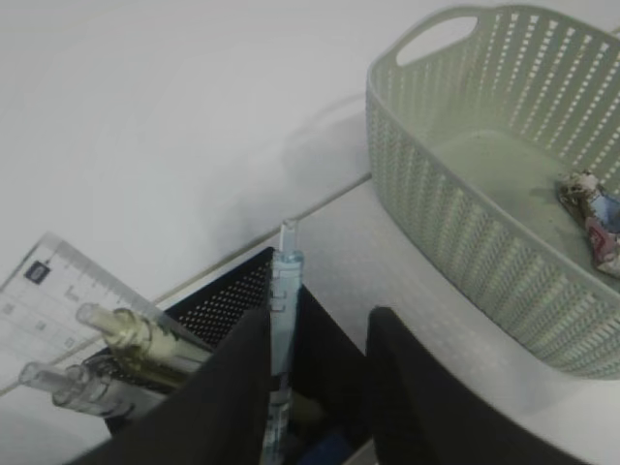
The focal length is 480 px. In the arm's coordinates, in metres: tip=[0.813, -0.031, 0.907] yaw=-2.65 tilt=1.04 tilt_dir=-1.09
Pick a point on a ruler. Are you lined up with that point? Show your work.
Ruler: pixel (53, 292)
Spot straight below the gripper: (315, 399)
Gap right in the image ~ -0.068 m
Gap up in the image ~ 0.010 m
Image right, in the arm's axes = (cos(yaw), sin(yaw)) = (cos(-2.65), sin(-2.65)) = (-0.882, -0.472)
Image up, in the arm's axes = (-sin(yaw), cos(yaw)) = (0.472, -0.882)
Move = gap right * image right + gap up * image up = -0.068 * (-0.882, -0.472) + 0.010 * (0.472, -0.882) = (0.065, 0.023) m
Goal = tip + move = (0.813, -0.031) + (0.065, 0.023) = (0.878, -0.008) m
Distance to move = sqrt(0.065**2 + 0.023**2) = 0.069 m
Lined up (within 0.02 m)? 0.069 >= 0.02, so no
